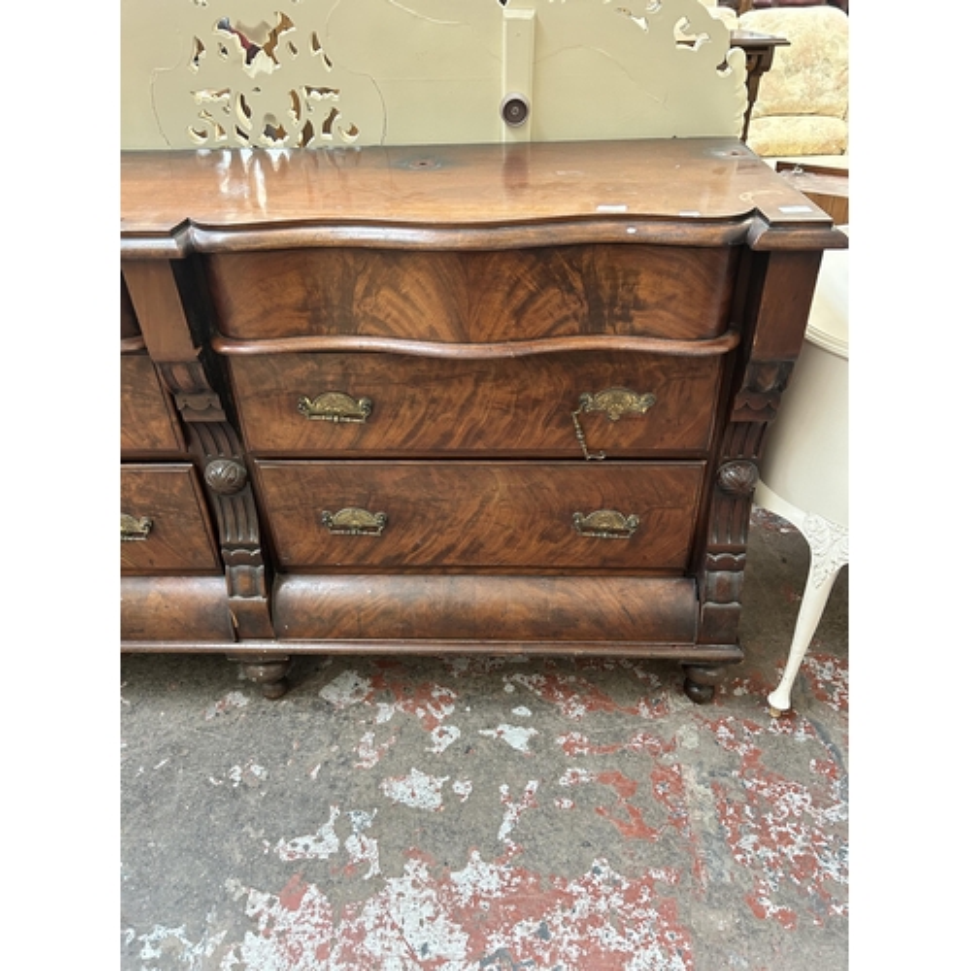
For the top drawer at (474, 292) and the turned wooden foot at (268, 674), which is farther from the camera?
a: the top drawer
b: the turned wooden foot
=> b
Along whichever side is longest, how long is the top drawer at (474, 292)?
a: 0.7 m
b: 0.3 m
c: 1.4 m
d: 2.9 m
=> a
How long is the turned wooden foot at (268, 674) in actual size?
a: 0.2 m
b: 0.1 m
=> b
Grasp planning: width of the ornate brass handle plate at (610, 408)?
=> 0.1 m.
